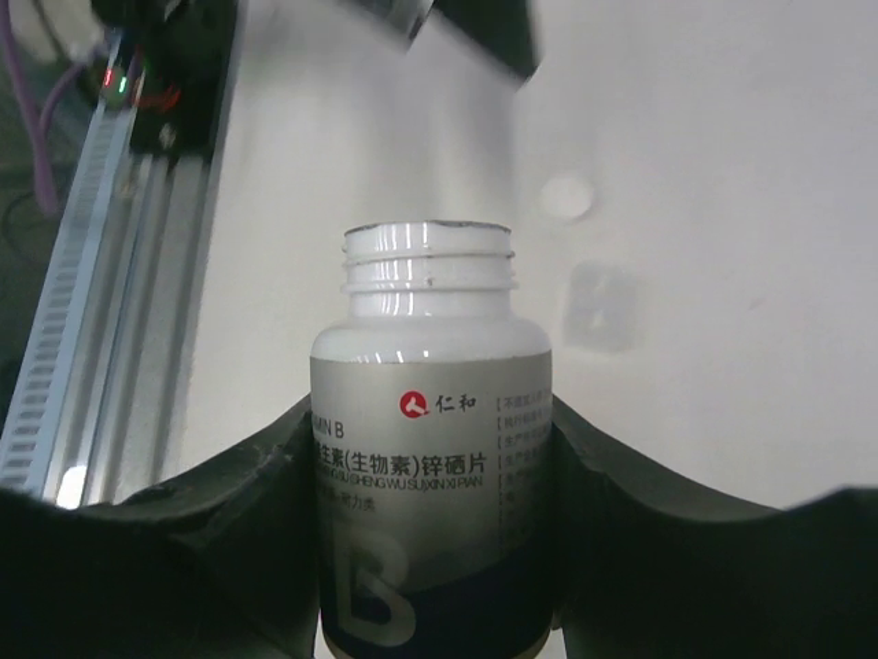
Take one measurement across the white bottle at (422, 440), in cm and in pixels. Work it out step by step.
True span ≈ 4.5 cm
Edge pixels: (316, 440), (548, 440)
Span in the image = 548 − 316 = 232 px
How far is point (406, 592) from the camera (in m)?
0.093
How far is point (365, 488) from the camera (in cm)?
9.4
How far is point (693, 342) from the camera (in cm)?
37.6
